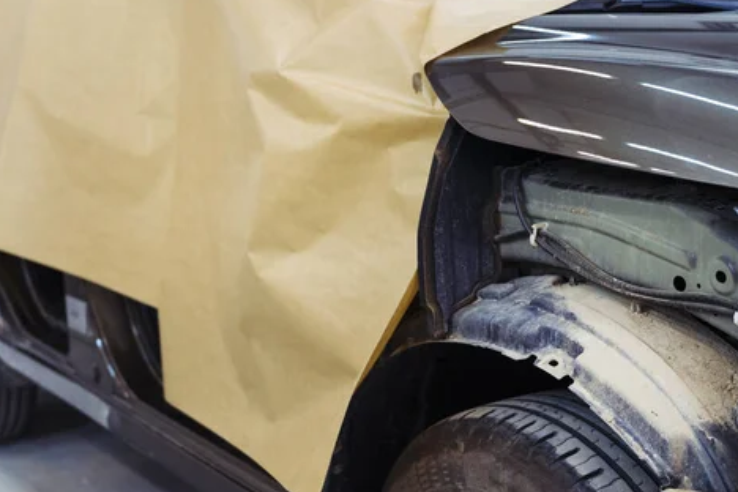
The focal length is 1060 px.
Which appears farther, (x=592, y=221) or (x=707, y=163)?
(x=592, y=221)

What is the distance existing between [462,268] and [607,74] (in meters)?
0.42

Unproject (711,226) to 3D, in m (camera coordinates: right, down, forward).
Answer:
(0.43, -0.02, 1.31)

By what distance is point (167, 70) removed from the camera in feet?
6.96

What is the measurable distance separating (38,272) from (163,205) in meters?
1.14

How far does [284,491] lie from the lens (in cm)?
195

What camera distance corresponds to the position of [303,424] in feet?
5.84

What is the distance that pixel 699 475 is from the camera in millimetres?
1254

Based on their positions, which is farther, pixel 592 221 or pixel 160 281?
pixel 160 281

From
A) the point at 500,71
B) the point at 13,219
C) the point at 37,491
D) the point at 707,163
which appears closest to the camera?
the point at 707,163

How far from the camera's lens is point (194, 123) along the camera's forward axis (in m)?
2.02

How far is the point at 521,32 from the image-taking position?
154cm

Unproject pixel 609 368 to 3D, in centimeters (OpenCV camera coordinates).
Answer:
(31, 16, 136)

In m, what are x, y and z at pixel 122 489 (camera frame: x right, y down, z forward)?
(-0.73, 0.72, 3.17)

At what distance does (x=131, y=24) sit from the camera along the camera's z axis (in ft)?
7.33

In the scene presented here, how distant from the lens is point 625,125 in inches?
50.8

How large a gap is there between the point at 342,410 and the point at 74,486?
5.92 feet

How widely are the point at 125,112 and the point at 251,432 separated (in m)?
0.75

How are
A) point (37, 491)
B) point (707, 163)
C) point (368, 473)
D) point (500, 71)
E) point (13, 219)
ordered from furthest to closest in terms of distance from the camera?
1. point (37, 491)
2. point (13, 219)
3. point (368, 473)
4. point (500, 71)
5. point (707, 163)

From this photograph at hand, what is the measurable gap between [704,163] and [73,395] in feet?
6.36

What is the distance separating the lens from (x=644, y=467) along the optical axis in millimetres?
1351

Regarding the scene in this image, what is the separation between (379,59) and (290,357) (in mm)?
519

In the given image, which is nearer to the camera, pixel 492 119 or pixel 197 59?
pixel 492 119
